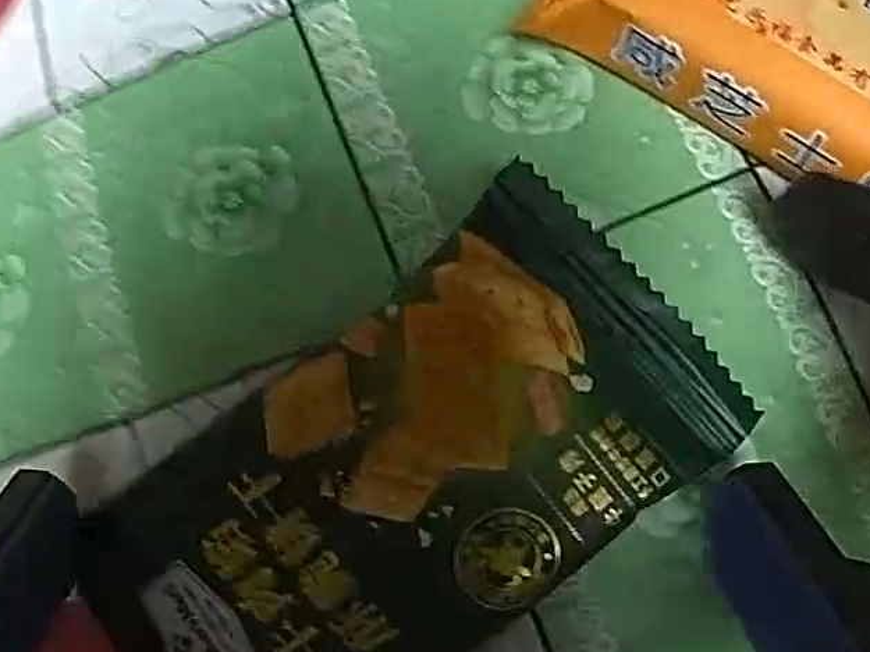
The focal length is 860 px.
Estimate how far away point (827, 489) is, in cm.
11.1
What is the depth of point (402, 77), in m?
0.14
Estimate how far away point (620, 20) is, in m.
0.12
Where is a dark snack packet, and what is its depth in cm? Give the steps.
Position in the image: (421, 510)
Edge pixels: (291, 367), (504, 623)
Span in the image = √((504 - 291)² + (623 - 367)²) = 333 px
Real span ≈ 4.4 cm
Depth = focal length · real span / span in the image = 860 · 4.4 / 333 = 11.4 cm
